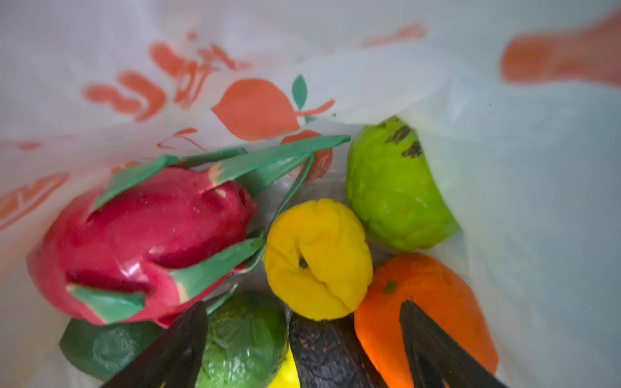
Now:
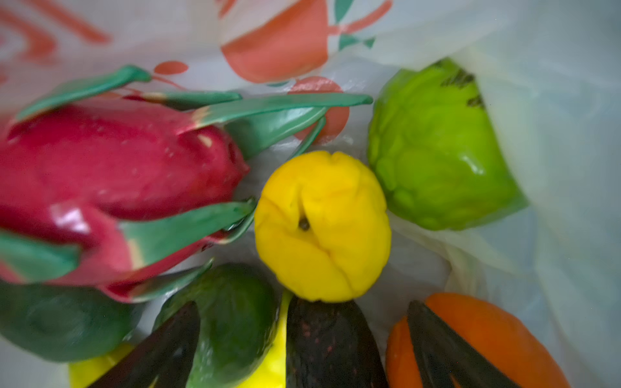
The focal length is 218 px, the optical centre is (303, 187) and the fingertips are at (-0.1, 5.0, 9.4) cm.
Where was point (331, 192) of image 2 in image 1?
[319, 236]
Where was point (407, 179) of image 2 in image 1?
[374, 212]
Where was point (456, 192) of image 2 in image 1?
[409, 220]
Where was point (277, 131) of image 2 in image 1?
[276, 171]
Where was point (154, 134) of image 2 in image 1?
[183, 198]
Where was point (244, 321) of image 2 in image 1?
[262, 344]
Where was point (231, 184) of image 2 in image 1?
[244, 222]
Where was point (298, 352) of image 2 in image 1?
[303, 363]
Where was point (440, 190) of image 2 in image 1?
[398, 219]
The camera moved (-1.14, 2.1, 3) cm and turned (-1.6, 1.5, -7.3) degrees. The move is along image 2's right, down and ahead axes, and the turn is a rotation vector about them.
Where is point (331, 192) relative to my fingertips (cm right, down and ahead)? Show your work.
Same point in image 1: (319, 236)
Lens distortion: small
Corrected for the turn = (319, 236) rotated by (1.6, -1.5, 7.3) degrees = (307, 231)
Shift in y = 231 − 192 = 39 px
Pixels from centre = 231 − 187 = 44 px
Depth = (focal length × move down − pixels from centre × move ahead) ÷ shift = (218 × 2.1 − 44 × 3) ÷ 39 = (457.8 − 132) ÷ 39 = 325.8 ÷ 39 = 8.4 cm
Right of the camera = (x − centre x) × depth ÷ focal length = (331 − 303) × 8.4 ÷ 218 = 1.1 cm
Down from the camera = (y − centre y) × depth ÷ focal length = (192 − 187) × 8.4 ÷ 218 = 0.2 cm
From the fingertips = (right, down, depth) − fingertips = (1.1, 0.2, 8.4) − (-0.1, 5.0, 9.4) = (1.2, -4.8, -1.0) cm
Is that point where the fingertips would close? no
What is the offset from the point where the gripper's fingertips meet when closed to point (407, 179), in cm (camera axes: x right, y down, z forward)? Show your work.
Same point in image 1: (374, 212)
Lens distortion: small
Corrected for the turn = (374, 212) rotated by (1.6, -1.5, 7.3) degrees = (364, 214)
Shift in x = 364 − 407 = -43 px
Pixels from centre = 364 − 303 = 61 px
Depth = (focal length × move right − pixels from centre × move ahead) ÷ shift = (218 × (-1.14) − 61 × 3) ÷ (-43) = (-248.52 − 183) ÷ (-43) = -431.52 ÷ (-43) = 10.0 cm
Right of the camera = (x − centre x) × depth ÷ focal length = (407 − 303) × 10.0 ÷ 218 = 4.8 cm
Down from the camera = (y − centre y) × depth ÷ focal length = (179 − 187) × 10.0 ÷ 218 = -0.4 cm
From the fingertips = (right, down, depth) − fingertips = (4.8, -0.4, 10.0) − (-0.1, 5.0, 9.4) = (4.9, -5.4, 0.6) cm
Is that point where the fingertips would close? no
